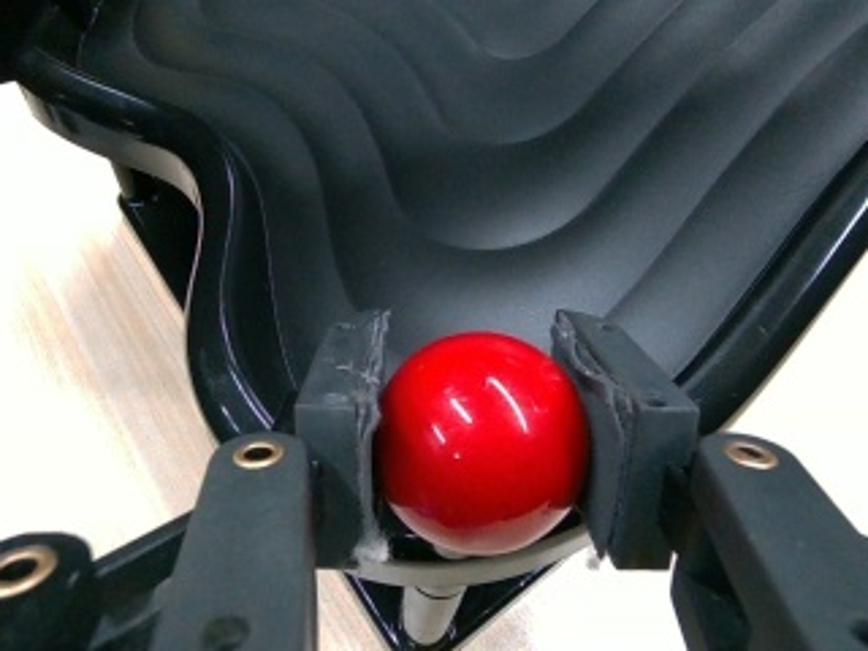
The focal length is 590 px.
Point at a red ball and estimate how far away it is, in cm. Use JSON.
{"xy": [484, 432], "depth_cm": 8.0}
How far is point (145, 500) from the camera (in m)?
0.218
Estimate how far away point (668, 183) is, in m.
0.147
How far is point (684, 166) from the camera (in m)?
0.147
